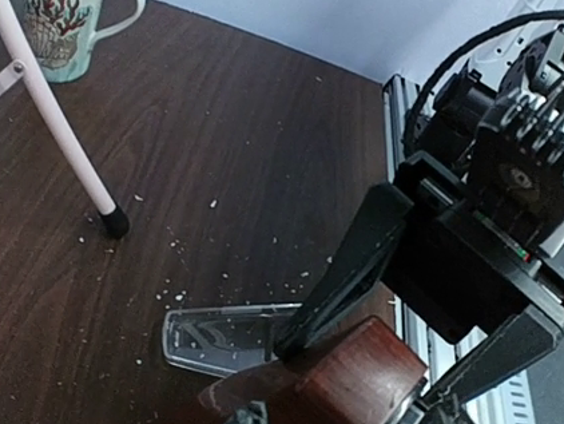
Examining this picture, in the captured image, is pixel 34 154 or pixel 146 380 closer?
pixel 146 380

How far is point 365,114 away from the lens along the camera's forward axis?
1.985ft

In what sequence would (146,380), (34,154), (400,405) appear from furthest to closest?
(34,154) > (146,380) > (400,405)

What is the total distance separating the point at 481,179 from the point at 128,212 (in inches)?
11.78

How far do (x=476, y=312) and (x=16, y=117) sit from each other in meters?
0.431

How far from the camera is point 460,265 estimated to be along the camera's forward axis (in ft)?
0.556

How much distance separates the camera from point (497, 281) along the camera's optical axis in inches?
6.12

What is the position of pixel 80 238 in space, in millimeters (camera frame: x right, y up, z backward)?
(-161, -22, -336)

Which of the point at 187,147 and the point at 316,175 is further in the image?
the point at 316,175

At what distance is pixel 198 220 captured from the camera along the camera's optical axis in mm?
389

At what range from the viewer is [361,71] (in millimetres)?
738

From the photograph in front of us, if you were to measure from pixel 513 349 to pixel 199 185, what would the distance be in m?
0.328

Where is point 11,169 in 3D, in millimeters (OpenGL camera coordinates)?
(-242, 35, -352)

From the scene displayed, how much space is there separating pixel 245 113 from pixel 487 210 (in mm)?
387

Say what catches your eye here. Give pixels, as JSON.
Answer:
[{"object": "clear plastic cover", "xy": [219, 340]}]

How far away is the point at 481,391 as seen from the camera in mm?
140

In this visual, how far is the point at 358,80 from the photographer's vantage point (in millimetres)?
668

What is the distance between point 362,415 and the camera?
110 millimetres
